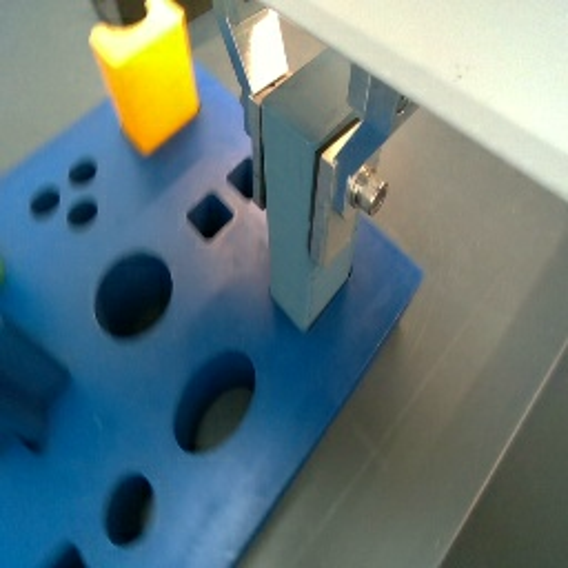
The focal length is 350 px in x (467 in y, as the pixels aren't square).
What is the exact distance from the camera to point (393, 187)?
0.29 meters

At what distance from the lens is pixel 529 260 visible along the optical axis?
26.5cm

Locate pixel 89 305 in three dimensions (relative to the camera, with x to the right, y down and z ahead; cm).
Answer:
(-10.2, 0.8, 18.9)

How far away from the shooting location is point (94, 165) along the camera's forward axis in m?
0.23

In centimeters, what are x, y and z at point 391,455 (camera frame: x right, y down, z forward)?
(6.9, 7.7, 20.9)

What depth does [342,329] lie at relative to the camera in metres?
0.19

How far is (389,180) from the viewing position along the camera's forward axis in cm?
29.4

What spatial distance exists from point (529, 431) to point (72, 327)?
0.893 ft

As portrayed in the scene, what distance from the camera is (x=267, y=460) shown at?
0.16 meters

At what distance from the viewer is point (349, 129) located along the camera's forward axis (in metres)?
0.12

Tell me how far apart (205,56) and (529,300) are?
13.17 inches

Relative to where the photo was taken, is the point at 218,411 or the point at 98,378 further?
the point at 218,411

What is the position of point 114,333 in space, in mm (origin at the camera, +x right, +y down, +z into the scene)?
(-100, 22, 212)

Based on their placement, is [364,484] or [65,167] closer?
[364,484]

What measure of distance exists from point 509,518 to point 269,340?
157mm

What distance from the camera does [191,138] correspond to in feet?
0.78

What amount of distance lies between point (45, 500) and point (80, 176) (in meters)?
0.15

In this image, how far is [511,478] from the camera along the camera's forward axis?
20.4 cm

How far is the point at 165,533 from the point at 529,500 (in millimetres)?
201

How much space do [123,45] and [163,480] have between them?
0.580ft

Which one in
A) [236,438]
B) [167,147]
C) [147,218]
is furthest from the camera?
[167,147]

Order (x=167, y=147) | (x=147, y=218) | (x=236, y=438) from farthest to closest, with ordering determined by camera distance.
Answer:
(x=167, y=147), (x=147, y=218), (x=236, y=438)

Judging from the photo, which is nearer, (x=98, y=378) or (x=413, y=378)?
(x=98, y=378)
